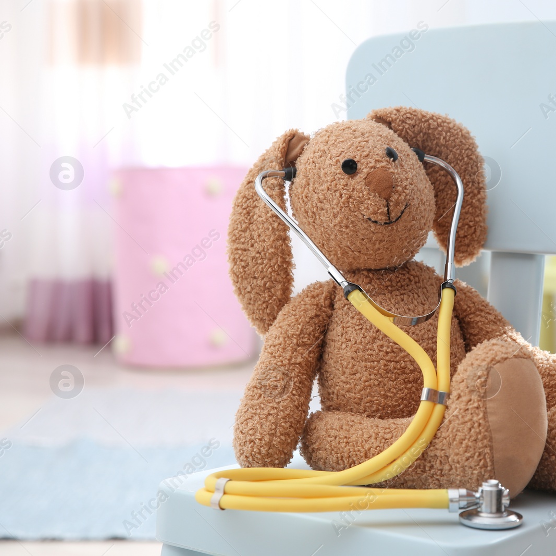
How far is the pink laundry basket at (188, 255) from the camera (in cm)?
389.3
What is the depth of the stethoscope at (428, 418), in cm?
155.9
